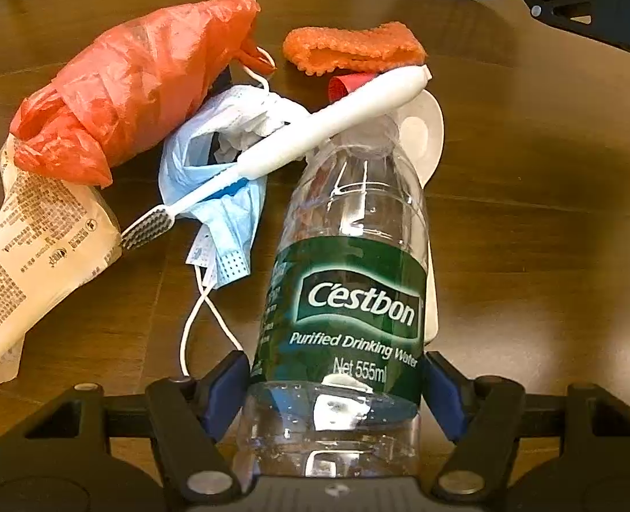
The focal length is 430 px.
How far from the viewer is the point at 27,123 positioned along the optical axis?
176mm

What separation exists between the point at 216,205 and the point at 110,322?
0.282 ft

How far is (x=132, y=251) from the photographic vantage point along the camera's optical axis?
230 mm

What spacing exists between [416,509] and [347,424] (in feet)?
0.196

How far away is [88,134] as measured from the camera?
172 mm

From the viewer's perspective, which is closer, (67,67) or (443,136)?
(67,67)

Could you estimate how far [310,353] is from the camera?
4.89 inches

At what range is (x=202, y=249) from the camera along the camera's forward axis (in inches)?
8.58

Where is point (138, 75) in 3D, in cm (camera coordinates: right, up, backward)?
(-8.7, 8.8, -18.7)

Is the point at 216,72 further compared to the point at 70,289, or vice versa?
the point at 216,72

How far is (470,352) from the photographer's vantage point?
0.661 feet

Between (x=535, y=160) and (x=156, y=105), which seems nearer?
(x=156, y=105)

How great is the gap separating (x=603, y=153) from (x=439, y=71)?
0.465 ft

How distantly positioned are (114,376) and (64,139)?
11.6 cm

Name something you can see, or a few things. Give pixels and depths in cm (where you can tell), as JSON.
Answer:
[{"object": "blue face mask", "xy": [233, 220], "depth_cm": 19.8}, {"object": "red plastic bag", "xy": [135, 74], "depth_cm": 18.6}, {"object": "white toothbrush", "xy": [289, 143], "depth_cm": 20.0}, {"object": "clear Cestbon water bottle", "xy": [347, 304]}]

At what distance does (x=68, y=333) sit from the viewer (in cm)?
20.7

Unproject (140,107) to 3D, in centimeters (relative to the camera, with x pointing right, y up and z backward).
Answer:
(-8.5, 7.1, -19.1)

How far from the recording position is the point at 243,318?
211mm
